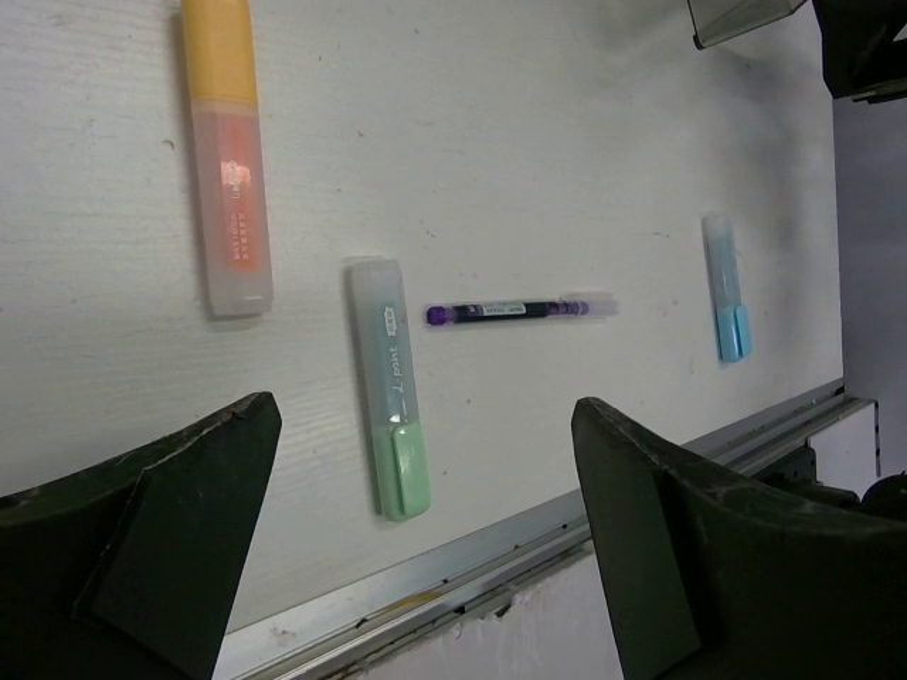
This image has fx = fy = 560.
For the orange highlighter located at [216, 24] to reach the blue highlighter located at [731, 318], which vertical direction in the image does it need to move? down
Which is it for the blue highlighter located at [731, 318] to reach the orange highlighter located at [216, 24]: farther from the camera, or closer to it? closer
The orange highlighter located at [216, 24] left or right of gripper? left
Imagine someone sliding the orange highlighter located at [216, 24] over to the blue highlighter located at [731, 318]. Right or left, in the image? right
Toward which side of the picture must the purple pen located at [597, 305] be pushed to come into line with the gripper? left
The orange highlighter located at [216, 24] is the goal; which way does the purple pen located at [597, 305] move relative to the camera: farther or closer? closer
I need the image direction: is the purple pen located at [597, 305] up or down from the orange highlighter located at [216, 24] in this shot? down
